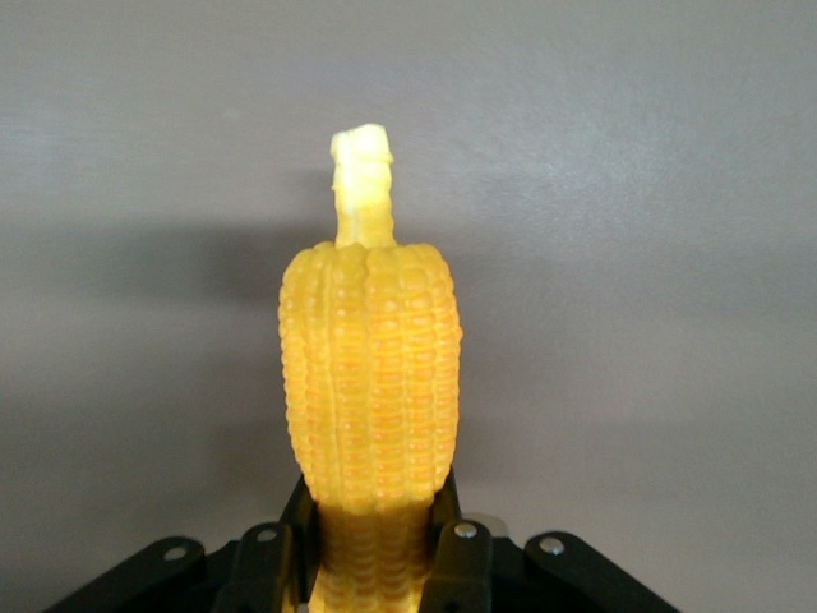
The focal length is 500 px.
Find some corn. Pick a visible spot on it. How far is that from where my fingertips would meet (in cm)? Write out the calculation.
Where the fingertips would meet: pixel (378, 488), depth ≈ 16.4 cm
Corn: pixel (367, 312), depth ≈ 11.9 cm
Forward = object depth - fingertip depth = 11.9 - 16.4 = -4.5 cm
Right of the fingertips ≈ 0.0 cm
Down from the fingertips ≈ -5.9 cm
Total distance = √(forward² + right² + down²) = √((-4.5)² + 0.0² + (-5.9)²) = 7.4 cm
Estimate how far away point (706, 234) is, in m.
0.185
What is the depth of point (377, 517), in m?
0.129
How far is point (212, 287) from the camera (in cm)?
19.1
